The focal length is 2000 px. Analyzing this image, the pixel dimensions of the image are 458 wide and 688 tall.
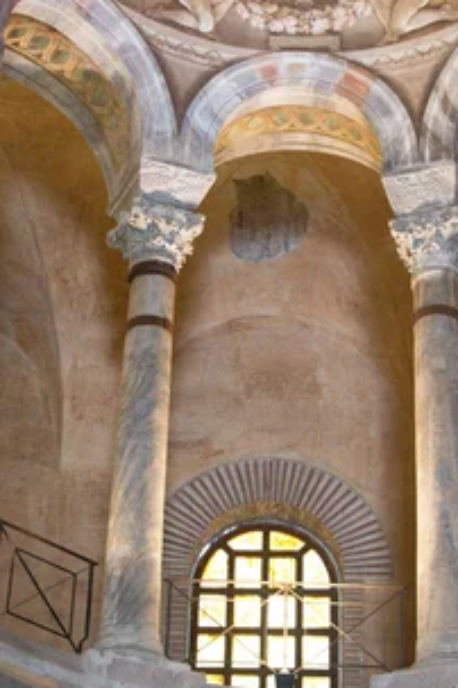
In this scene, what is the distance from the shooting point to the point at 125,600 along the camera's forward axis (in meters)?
13.0

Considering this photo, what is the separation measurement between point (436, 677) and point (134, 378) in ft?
9.84

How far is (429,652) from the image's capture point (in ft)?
42.0

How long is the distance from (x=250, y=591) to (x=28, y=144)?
4.22 meters

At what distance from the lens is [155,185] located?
1458cm

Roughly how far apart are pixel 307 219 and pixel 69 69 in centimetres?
320

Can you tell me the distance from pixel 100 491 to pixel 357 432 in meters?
2.24

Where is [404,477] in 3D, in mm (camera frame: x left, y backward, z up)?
(-1459, -16622, -1110)

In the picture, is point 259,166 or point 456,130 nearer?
point 456,130

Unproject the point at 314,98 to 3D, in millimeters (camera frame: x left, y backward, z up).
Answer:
(-662, -15520, 1911)

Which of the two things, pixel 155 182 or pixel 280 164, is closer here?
pixel 155 182

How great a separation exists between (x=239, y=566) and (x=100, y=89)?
4.08 metres

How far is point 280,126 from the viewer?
1592cm

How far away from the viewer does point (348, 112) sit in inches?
610

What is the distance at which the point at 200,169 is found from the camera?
1479 cm

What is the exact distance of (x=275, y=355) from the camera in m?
17.3

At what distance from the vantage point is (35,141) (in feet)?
55.9

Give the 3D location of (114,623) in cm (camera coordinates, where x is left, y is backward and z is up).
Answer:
(73, -1295, -178)

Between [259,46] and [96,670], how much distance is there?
5.36 m

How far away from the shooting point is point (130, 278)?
14536 millimetres
